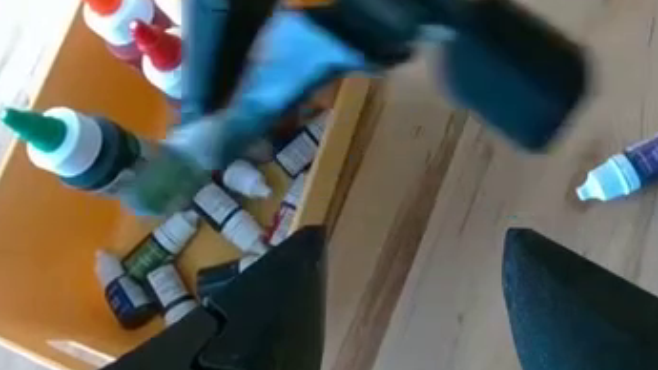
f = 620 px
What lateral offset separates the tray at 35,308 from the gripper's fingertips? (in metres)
left by 0.168 m
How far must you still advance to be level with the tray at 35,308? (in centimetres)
15.1 cm
